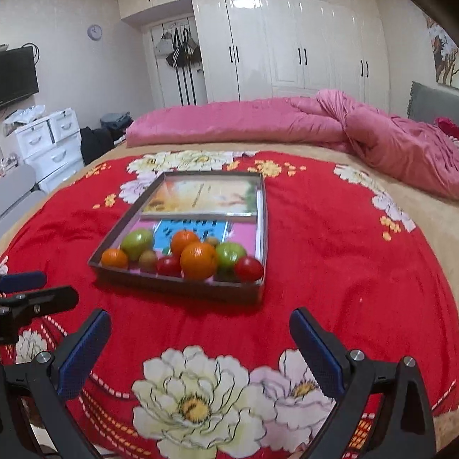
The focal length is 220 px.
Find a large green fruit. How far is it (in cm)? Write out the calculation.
Position in the image: (140, 241)
Opposite edges: (125, 253), (151, 232)
Size in pixels = √((151 − 125)² + (253 − 232)²) = 33 px
Physical size ≈ 4.6 cm
Distance from the camera = focal length × physical size ÷ size in pixels = 220 × 4.6 ÷ 33 = 30.7 cm
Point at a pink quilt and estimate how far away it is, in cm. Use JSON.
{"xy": [257, 118], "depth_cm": 70.3}
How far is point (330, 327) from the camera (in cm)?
18.6
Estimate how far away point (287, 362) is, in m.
0.170
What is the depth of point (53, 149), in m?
1.148
